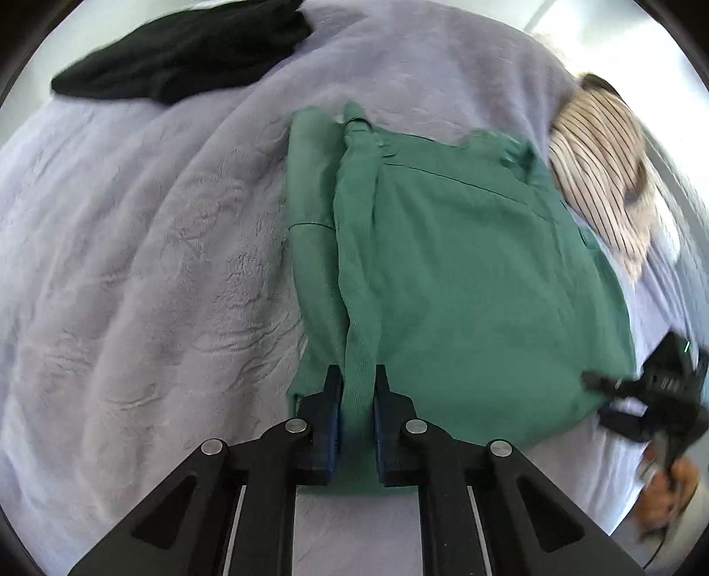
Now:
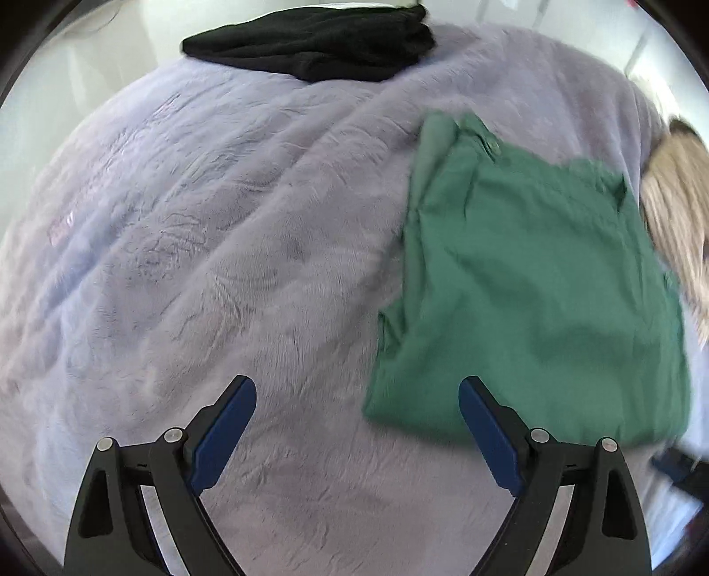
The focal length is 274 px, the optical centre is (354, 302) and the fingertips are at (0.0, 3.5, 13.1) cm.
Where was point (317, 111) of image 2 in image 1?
[170, 148]
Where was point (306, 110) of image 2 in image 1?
[160, 148]
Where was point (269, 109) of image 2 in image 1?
[120, 158]
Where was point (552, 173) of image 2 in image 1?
[449, 157]
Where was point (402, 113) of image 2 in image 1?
[260, 132]
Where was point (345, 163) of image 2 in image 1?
[195, 227]
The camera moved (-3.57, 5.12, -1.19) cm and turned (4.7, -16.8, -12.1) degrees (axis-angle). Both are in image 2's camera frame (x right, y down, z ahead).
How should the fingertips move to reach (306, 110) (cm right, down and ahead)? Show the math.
Same point in image 1: (160, 148)
Lens distortion: too large to triangulate
Estimated depth ≈ 22.7 cm
Right of the camera ≈ -4.9 cm
Down from the camera ≈ -19.8 cm
From the fingertips = (right, down, depth) - fingertips = (-4.9, -19.8, 22.7) - (0.0, 3.5, 13.1) = (-4.9, -23.3, 9.6) cm
Would the fingertips close on that exact spot? no
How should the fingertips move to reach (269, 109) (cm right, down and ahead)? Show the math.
Same point in image 1: (120, 158)
Lens distortion: too large to triangulate
Estimated depth ≈ 22.2 cm
Right of the camera ≈ -8.8 cm
Down from the camera ≈ -20.1 cm
From the fingertips = (right, down, depth) - fingertips = (-8.8, -20.1, 22.2) - (0.0, 3.5, 13.1) = (-8.8, -23.6, 9.1) cm
Would the fingertips close on that exact spot? no
